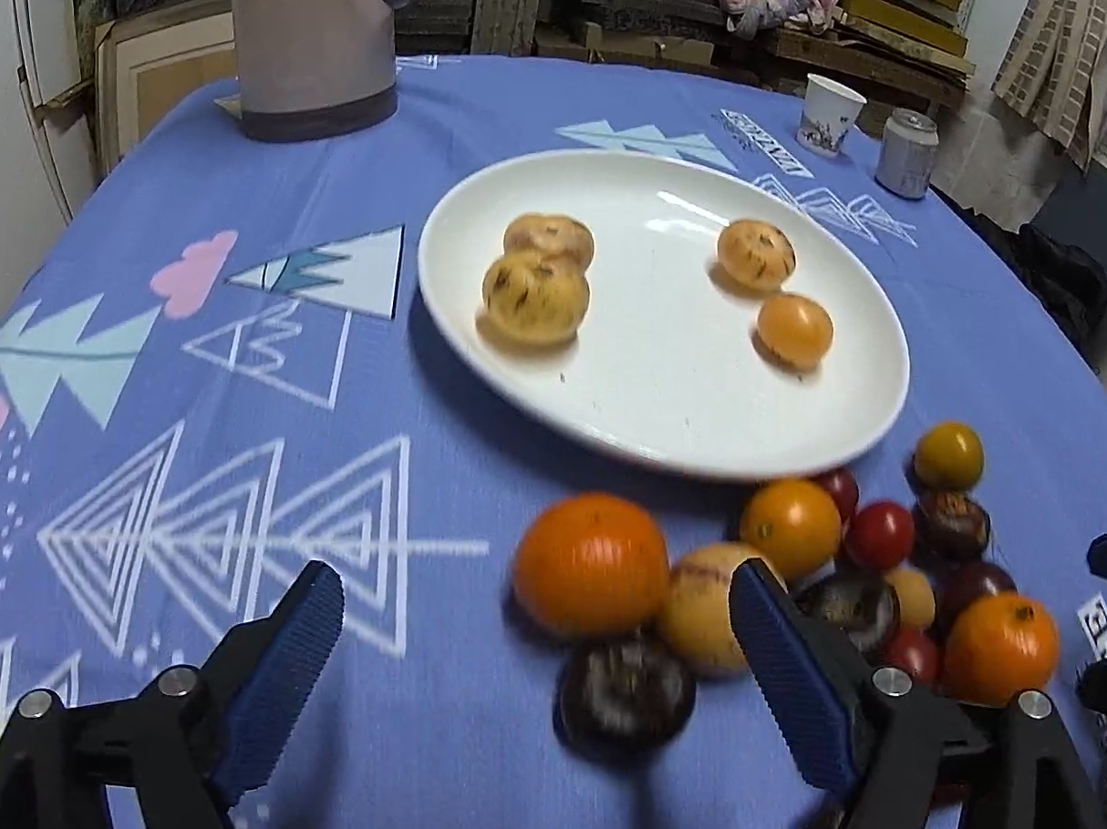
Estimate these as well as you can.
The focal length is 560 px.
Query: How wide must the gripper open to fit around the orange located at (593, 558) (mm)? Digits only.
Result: 46
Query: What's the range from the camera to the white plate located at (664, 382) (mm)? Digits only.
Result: 248
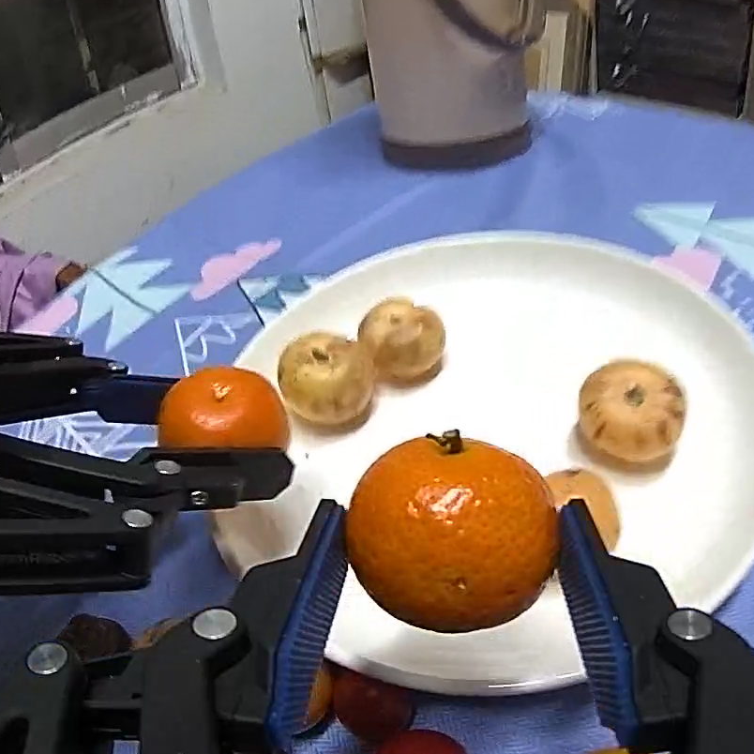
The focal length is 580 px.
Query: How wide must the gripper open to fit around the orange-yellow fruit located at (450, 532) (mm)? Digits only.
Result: 43
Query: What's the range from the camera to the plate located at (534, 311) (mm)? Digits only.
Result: 321
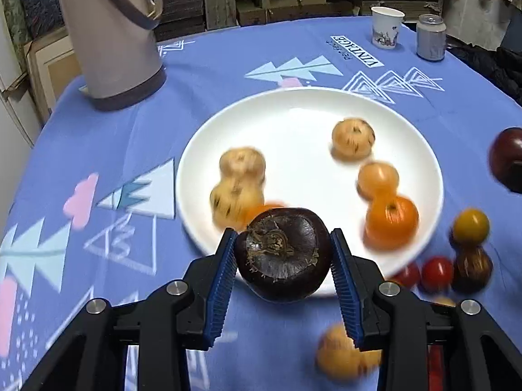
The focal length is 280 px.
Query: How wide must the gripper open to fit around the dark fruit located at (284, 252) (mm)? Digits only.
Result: 38
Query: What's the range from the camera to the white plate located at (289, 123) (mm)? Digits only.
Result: 340
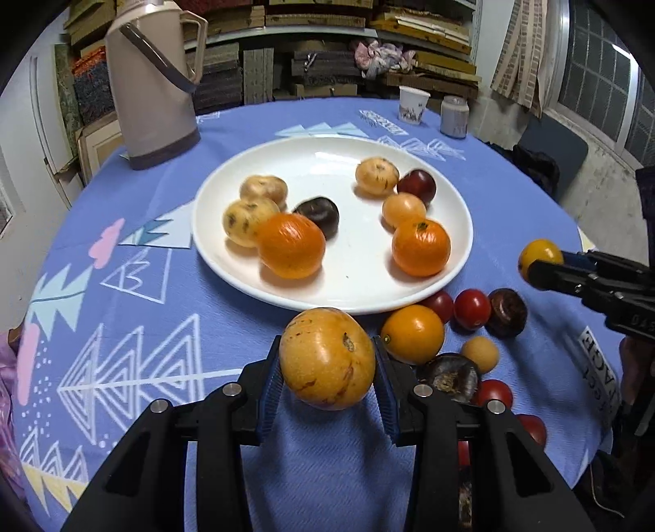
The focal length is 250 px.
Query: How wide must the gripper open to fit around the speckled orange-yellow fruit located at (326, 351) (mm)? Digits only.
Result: 38
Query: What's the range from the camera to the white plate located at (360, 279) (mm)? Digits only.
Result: 187
